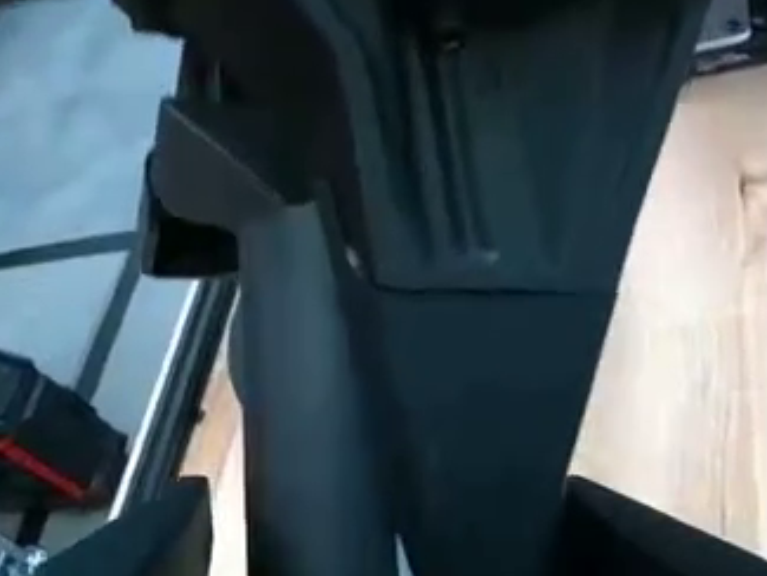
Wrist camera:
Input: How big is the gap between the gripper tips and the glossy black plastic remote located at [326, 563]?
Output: About 24 millimetres.
